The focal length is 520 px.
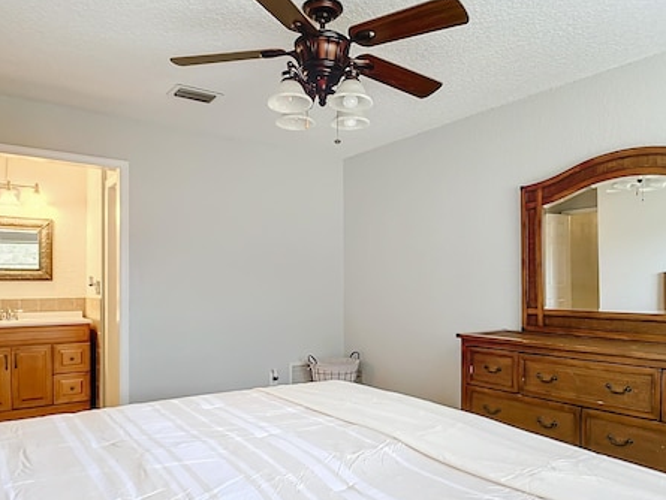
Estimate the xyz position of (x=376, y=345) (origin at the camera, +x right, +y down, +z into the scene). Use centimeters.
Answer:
(38, 85, 455)

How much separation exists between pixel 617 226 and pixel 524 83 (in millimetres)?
1004

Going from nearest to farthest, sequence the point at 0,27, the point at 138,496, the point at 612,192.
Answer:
the point at 138,496 → the point at 0,27 → the point at 612,192

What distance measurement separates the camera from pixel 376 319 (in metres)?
4.56

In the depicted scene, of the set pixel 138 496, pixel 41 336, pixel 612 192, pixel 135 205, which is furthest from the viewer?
pixel 41 336

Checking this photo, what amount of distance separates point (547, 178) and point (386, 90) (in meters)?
1.15

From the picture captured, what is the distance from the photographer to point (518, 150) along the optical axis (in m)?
3.44

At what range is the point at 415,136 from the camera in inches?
166

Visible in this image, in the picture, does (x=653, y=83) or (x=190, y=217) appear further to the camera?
(x=190, y=217)

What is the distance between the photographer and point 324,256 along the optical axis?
4838 millimetres

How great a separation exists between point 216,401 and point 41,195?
4126 millimetres

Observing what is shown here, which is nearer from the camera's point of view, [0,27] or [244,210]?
[0,27]

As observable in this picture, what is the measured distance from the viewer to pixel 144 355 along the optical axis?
3812 millimetres

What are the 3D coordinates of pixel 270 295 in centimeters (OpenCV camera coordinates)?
(-55, 40, 448)

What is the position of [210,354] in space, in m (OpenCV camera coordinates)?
(-0.99, 0.84, 4.13)

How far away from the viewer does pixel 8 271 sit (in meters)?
5.05

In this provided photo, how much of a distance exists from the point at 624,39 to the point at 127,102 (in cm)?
294

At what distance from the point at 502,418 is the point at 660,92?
1940 millimetres

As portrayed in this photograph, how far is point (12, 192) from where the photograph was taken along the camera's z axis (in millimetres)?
5065

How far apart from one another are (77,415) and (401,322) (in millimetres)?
2804

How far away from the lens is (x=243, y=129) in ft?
13.4

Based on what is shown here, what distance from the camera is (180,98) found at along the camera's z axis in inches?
134

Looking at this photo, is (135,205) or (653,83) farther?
(135,205)
